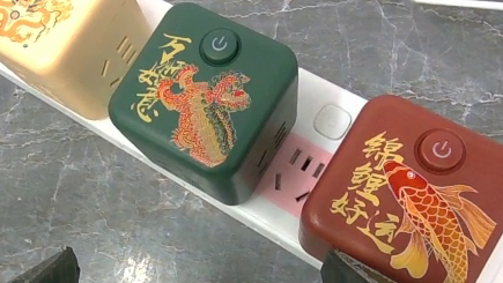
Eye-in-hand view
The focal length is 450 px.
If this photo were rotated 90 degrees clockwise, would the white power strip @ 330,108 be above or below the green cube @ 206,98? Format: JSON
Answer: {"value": "below"}
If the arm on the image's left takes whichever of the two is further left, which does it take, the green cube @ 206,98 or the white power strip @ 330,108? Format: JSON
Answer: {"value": "the green cube"}
